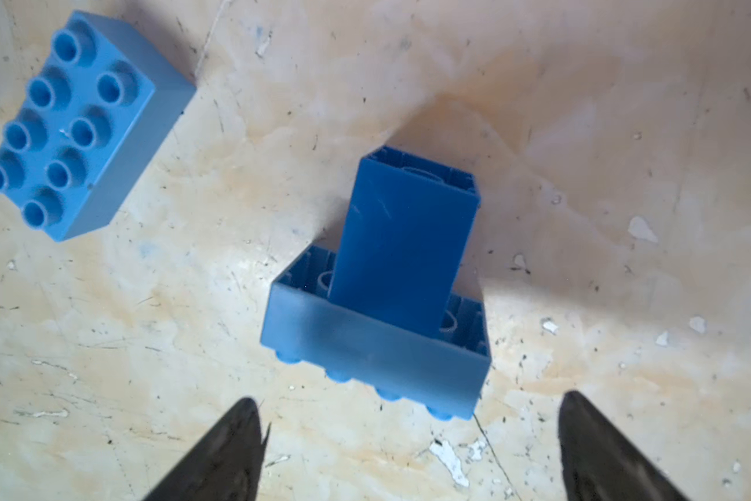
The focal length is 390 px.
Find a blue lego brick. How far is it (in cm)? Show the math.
Location: (109, 95)
Edges: (22, 218), (142, 36)
Size in pixels = √((142 − 22)² + (218 − 36)²) = 218 px
True size ≈ 6.5 cm
Distance from the camera = focal length × true size ÷ size in pixels = 390 × 6.5 ÷ 218 = 11.6 cm
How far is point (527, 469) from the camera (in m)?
0.145
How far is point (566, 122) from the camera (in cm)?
12.1
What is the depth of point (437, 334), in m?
0.105
